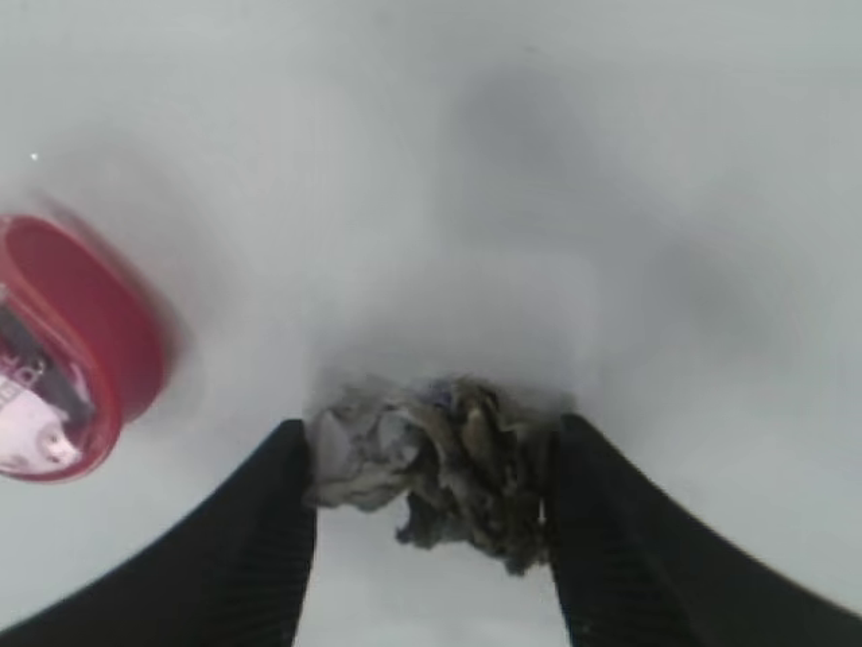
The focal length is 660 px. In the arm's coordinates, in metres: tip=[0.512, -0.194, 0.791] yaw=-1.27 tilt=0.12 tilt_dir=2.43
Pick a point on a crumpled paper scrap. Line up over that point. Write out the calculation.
Crumpled paper scrap: pixel (431, 473)
Where the gripper would land: (427, 437)
Gap right in the image: about 0.002 m
Gap up in the image: about 0.000 m
Image right, in the arm's axes = (cos(yaw), sin(yaw)) = (cos(-1.27), sin(-1.27)) = (0.296, -0.955)
Image up, in the arm's axes = (-sin(yaw), cos(yaw)) = (0.955, 0.296)
Move = gap right * image right + gap up * image up = 0.002 * (0.296, -0.955) + 0.000 * (0.955, 0.296) = (0.001, -0.002) m
New position = tip + move = (0.512, -0.194) + (0.001, -0.002) = (0.513, -0.196) m
Distance to move = sqrt(0.001^2 + (-0.002)^2) = 0.002 m
Lined up to begin with (within 0.02 m)? 0.002 < 0.02, so yes
